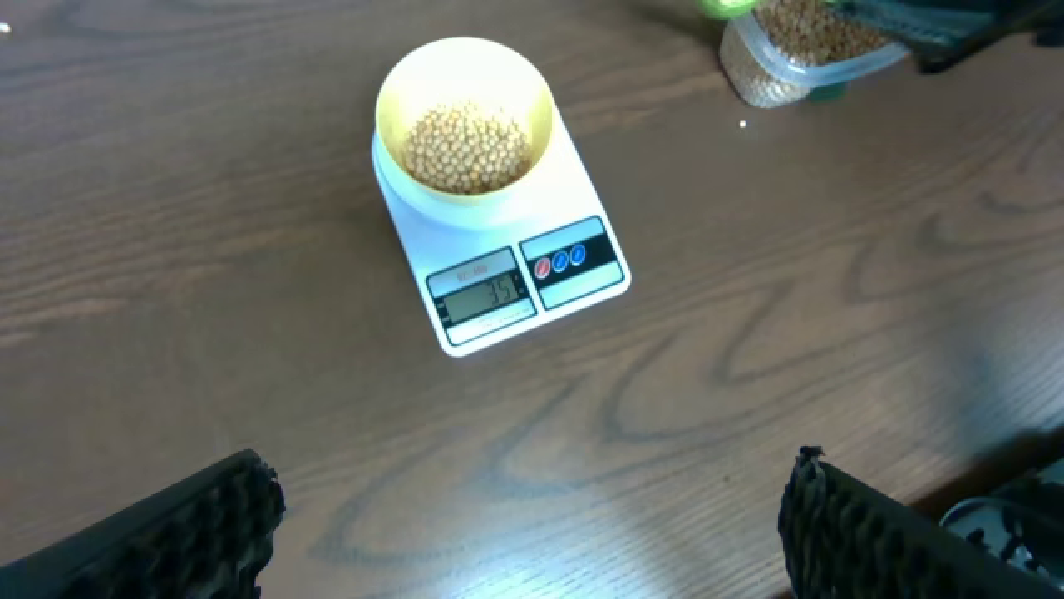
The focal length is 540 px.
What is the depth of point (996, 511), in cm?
37.3
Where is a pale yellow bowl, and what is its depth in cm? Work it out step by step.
Location: (463, 69)
Edges: (393, 70), (536, 165)
Size in the image = sqrt((536 - 393)^2 + (165 - 70)^2) = 172 px
Actual size ≈ 11.5 cm
Distance from the camera = focal length * actual size / size in the image = 540 * 11.5 / 172 = 36.1 cm
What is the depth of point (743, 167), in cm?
46.3
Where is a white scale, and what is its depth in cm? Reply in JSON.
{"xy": [507, 275], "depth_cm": 39.7}
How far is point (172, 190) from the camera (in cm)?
40.6
